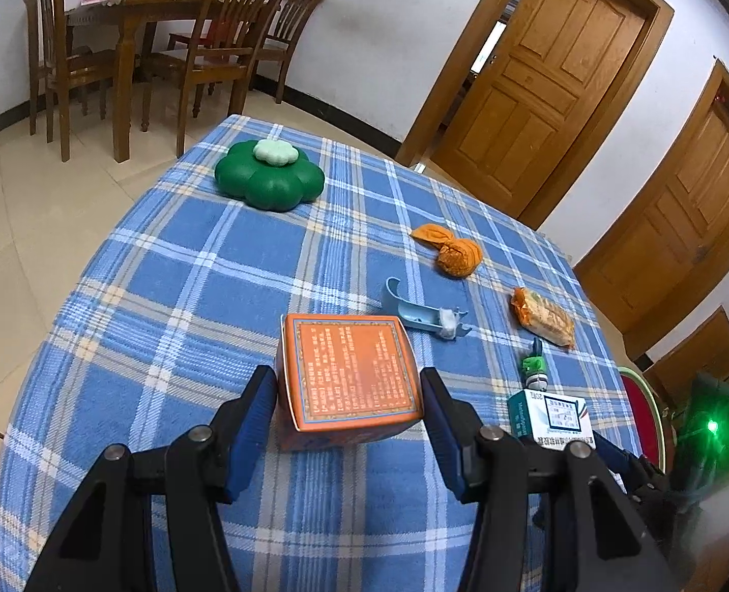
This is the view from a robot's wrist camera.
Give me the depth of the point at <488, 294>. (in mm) ~284 mm
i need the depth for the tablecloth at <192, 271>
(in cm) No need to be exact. ~17 cm
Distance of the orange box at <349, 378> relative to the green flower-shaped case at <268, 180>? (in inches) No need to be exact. ~7 in
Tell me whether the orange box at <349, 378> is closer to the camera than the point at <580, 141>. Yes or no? Yes
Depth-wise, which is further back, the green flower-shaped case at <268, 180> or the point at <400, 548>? The green flower-shaped case at <268, 180>
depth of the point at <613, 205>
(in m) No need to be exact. ~1.33 m
